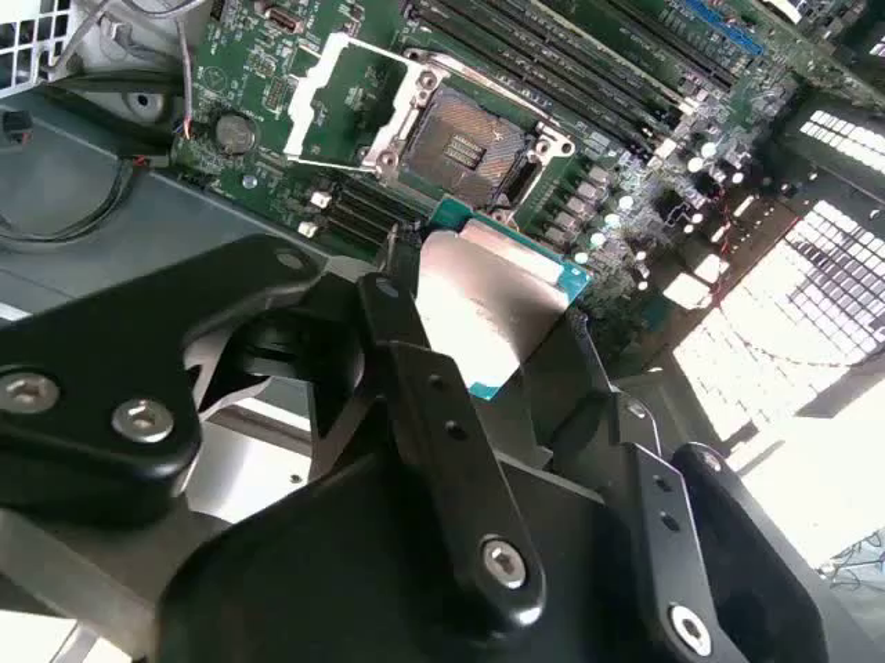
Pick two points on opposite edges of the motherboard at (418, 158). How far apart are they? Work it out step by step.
Actual size ~ 31.9 cm
Edge pixels: (174, 158), (751, 158)
Size in the image = 751 - 174 = 577 px
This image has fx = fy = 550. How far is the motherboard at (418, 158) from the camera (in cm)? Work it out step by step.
Depth = focal length * actual size / size in the image = 550 * 31.9 / 577 = 30.4 cm
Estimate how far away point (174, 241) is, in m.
0.271
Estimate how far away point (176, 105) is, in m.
0.302
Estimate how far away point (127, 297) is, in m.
0.079
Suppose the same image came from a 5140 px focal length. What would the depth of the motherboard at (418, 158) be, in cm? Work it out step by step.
Depth = focal length * actual size / size in the image = 5140 * 31.9 / 577 = 284.2 cm
